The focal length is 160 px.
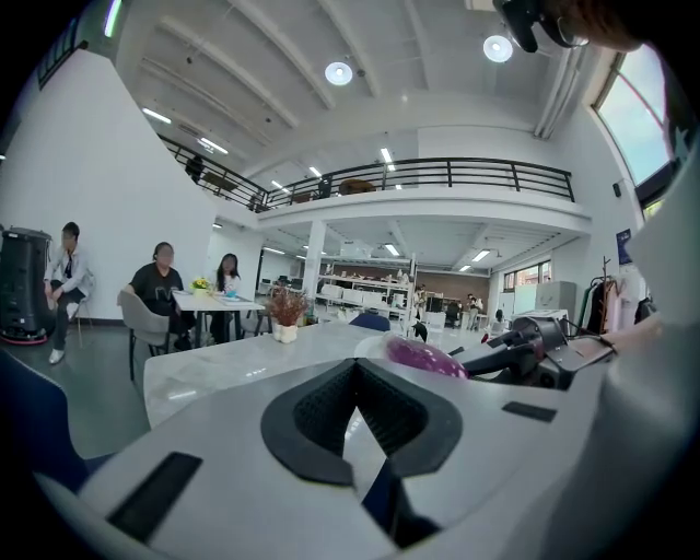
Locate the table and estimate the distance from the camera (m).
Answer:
(230, 368), 0.411 m

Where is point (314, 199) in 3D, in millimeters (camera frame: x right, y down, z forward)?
(-1048, -2113, 4108)

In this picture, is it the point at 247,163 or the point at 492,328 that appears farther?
the point at 247,163

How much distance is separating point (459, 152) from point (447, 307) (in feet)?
18.460

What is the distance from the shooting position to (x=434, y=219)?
2633 millimetres

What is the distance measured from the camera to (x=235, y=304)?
1180 millimetres

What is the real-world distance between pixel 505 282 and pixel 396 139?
641.1 centimetres

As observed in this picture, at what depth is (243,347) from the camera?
0.570 meters

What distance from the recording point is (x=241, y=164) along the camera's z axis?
18.687ft

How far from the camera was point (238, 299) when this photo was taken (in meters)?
1.388

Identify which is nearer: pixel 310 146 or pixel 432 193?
pixel 432 193

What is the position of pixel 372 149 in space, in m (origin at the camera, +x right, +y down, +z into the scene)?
(0.638, -4.454, 4.827)

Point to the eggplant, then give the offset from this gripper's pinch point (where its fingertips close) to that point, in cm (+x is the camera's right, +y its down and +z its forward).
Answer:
(426,356), offset (6.7, 2.7, 4.5)

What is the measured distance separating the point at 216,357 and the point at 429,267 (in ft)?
23.069

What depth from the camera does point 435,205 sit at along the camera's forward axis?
2.474 meters

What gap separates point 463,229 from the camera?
11.177 feet

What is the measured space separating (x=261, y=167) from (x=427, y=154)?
586.9cm

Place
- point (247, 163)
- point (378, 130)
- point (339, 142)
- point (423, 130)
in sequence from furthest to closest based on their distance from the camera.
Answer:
point (247, 163), point (339, 142), point (378, 130), point (423, 130)

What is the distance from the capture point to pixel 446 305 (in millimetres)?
6347
